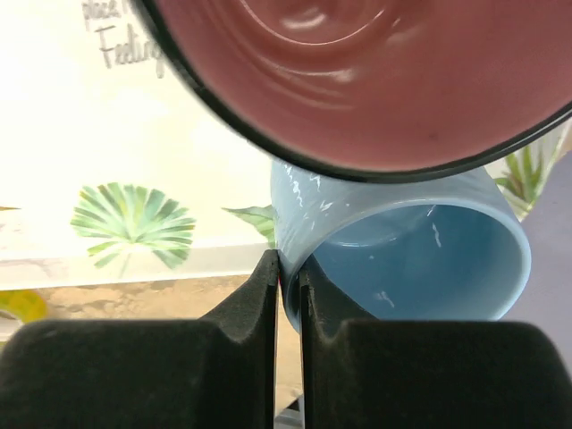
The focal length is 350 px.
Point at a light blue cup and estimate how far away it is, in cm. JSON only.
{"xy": [433, 249], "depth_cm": 16.4}
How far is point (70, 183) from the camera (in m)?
0.189
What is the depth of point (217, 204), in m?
0.204
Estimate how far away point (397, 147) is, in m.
0.069
